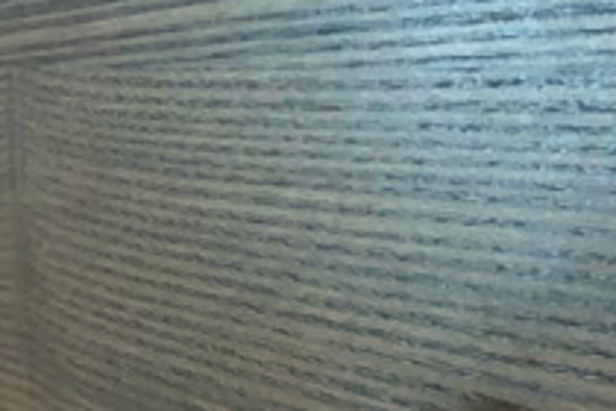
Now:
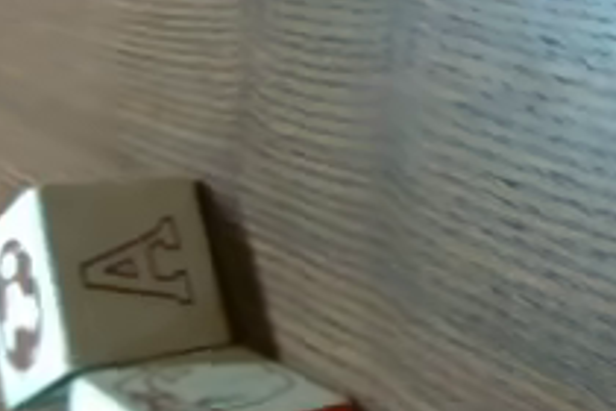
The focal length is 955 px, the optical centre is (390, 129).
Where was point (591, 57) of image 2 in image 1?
[140, 160]
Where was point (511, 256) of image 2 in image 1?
[116, 331]
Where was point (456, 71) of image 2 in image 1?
[58, 182]
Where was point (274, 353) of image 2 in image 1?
out of view
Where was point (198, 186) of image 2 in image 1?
out of view
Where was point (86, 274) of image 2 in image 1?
out of view
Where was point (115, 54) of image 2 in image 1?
out of view
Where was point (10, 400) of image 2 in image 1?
out of view
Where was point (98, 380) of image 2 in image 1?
out of view
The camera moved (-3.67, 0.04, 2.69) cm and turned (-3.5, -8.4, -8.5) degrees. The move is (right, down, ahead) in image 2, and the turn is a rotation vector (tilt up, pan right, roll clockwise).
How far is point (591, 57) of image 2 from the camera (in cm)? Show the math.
In image 1: (140, 160)
Lens distortion: small
Without the rotation = (140, 160) rotated by (3.5, 8.4, 8.5) degrees = (287, 76)
Shift in x = 287 - 591 = -304 px
Pixels from centre = 287 - 390 = -103 px
Depth = (focal length × move right - pixels from centre × move ahead) / shift = (955 × (-3.67) - (-103) × 2.69) / (-304) = (-3504.85 - (-277.07)) / (-304) = -3227.78 / (-304) = 10.6 cm
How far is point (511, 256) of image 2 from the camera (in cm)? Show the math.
In image 1: (116, 331)
Lens distortion: small
Without the rotation = (116, 331) rotated by (3.5, 8.4, 8.5) degrees = (243, 235)
Shift in x = 243 - 511 = -268 px
Pixels from centre = 243 - 390 = -147 px
Depth = (focal length × move right - pixels from centre × move ahead) / shift = (955 × (-3.67) - (-147) × 2.69) / (-268) = (-3504.85 - (-395.43)) / (-268) = -3109.42 / (-268) = 11.6 cm
